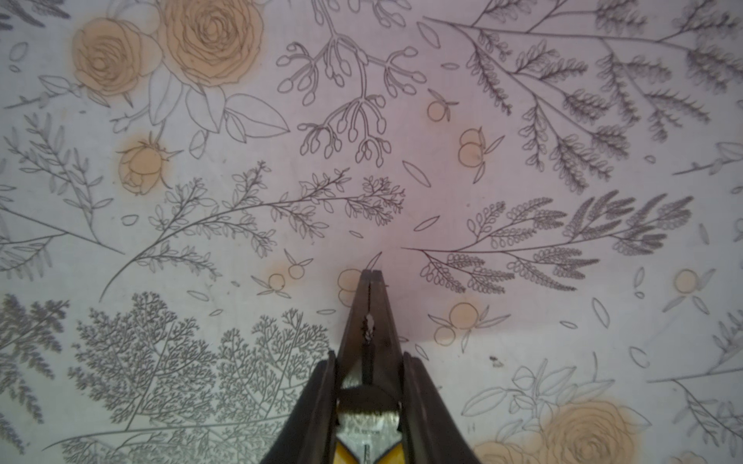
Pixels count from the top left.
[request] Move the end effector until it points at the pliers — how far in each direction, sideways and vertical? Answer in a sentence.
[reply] In the plane normal to the approach direction, the tool must move to align with the pliers by 0.3 in to the left and 0.2 in down.
